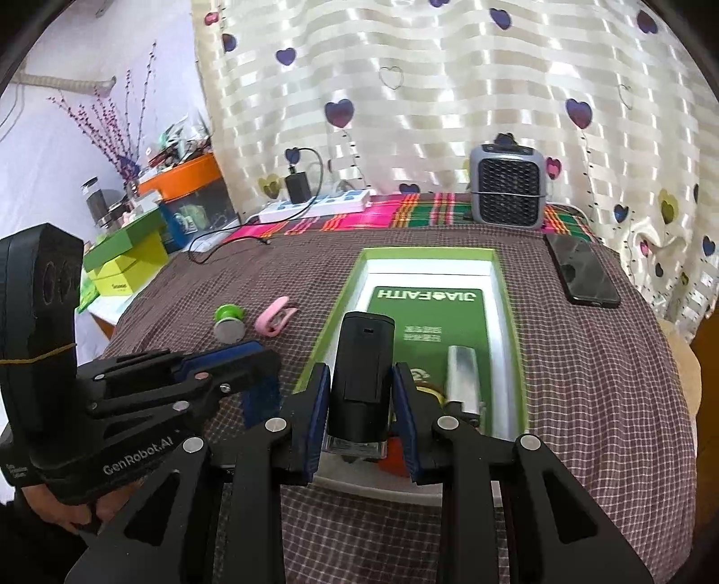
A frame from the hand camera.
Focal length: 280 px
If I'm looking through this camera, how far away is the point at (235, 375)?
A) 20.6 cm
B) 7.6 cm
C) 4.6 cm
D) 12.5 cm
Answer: D) 12.5 cm
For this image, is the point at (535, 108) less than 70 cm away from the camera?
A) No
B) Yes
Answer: B) Yes
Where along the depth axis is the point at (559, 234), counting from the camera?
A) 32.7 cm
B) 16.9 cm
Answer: A) 32.7 cm
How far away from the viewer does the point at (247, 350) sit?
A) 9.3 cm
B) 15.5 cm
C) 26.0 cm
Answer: B) 15.5 cm
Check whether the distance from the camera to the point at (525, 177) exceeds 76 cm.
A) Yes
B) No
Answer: B) No
